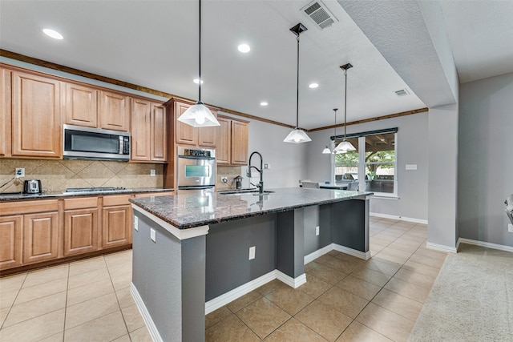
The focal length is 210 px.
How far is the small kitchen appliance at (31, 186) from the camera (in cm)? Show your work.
Edge pixels: (23, 187), (41, 187)
Actual span ≈ 24.2 cm
Span in the image = 41 − 23 = 18 px
Distance = focal length × actual span / span in the image = 210 × 24.2 / 18 = 282.3 cm
